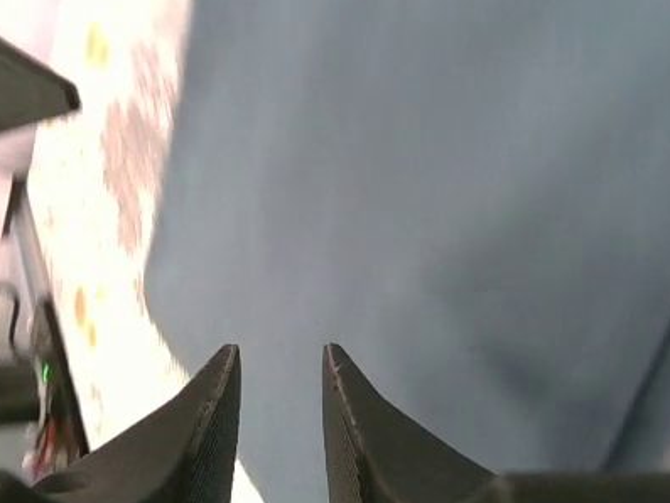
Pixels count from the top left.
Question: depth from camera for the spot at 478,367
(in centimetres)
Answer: ~20.1 centimetres

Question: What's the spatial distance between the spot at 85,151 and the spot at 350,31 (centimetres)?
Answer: ~35.4 centimetres

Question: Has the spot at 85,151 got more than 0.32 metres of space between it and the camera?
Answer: Yep

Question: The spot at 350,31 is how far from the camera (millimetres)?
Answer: ~259 millimetres

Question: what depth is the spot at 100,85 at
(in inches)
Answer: ~20.4 inches

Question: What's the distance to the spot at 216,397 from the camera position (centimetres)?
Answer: ~10.7 centimetres

